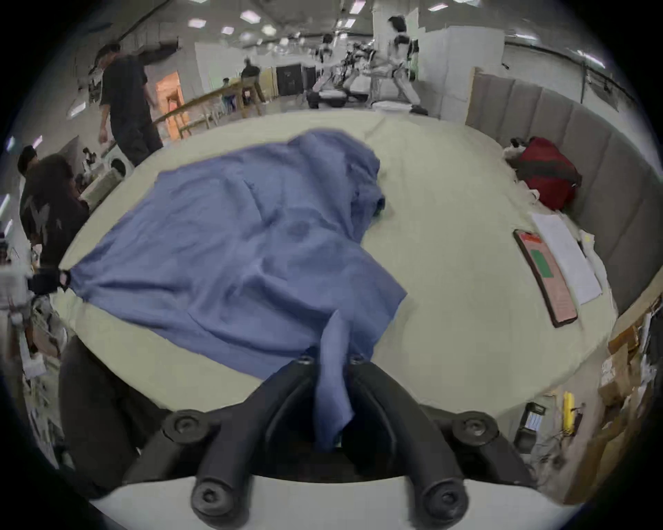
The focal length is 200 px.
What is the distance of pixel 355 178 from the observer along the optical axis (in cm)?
26.9

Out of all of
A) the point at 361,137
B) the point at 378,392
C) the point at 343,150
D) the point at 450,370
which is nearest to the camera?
the point at 378,392

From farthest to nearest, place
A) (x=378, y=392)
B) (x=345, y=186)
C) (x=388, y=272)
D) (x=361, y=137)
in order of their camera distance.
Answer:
1. (x=361, y=137)
2. (x=345, y=186)
3. (x=388, y=272)
4. (x=378, y=392)

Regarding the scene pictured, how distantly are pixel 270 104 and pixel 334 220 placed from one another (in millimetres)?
6592

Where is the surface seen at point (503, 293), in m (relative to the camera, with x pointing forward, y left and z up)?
(0.159, -0.190, -0.031)

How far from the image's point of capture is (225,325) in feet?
0.538

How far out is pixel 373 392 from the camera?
0.224 ft

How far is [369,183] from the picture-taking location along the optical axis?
0.263m

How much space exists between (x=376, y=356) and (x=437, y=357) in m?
0.053

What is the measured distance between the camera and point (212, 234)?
232 millimetres

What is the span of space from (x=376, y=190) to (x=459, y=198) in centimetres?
14.8

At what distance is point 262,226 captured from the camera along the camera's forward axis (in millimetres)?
234

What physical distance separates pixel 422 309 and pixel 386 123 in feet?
2.233

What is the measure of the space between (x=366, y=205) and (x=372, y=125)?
19.41 inches

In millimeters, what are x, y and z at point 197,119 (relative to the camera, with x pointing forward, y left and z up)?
(1906, 1983, 2162)

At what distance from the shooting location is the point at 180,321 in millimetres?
162

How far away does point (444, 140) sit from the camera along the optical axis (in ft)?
1.506

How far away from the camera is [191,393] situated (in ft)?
0.419

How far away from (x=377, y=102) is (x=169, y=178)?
2372 mm

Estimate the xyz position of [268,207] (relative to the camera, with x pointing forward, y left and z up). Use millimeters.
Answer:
(249, 85, 78)

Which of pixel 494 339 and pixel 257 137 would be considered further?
pixel 257 137

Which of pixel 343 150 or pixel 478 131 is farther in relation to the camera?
pixel 478 131
